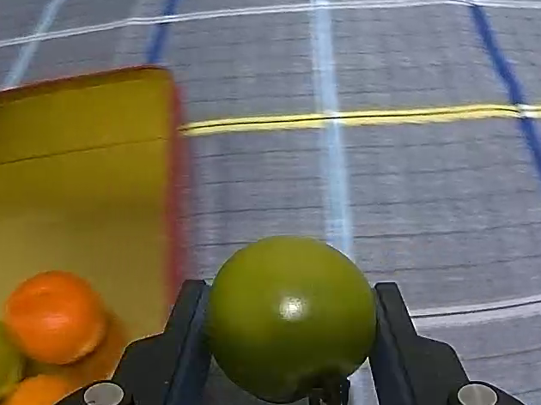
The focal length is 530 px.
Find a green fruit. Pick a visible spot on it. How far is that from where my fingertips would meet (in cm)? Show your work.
Where the fingertips would meet: pixel (284, 295), depth: about 13.1 cm
Green fruit: pixel (292, 311), depth: about 9.7 cm
Forward = object depth - fingertip depth = 9.7 - 13.1 = -3.4 cm
Right of the fingertips: about 0.1 cm
Down from the fingertips: about -0.6 cm
Straight-line distance = sqrt(forward^2 + right^2 + down^2) = sqrt((-3.4)^2 + 0.1^2 + (-0.6)^2) = 3.5 cm
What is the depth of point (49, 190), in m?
0.251
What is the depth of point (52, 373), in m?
0.186
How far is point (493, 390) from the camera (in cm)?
7.4
